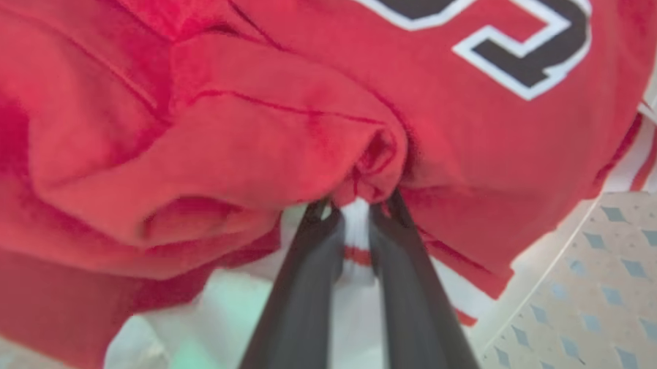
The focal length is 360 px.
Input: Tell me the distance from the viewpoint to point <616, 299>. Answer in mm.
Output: Roughly 104 millimetres.
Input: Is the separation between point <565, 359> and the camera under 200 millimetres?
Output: Yes.
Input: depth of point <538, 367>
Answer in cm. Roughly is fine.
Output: I'd say 12 centimetres.
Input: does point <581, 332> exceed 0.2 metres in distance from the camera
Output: No.
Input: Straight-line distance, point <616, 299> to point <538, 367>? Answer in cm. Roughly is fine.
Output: Looks like 4 centimetres.
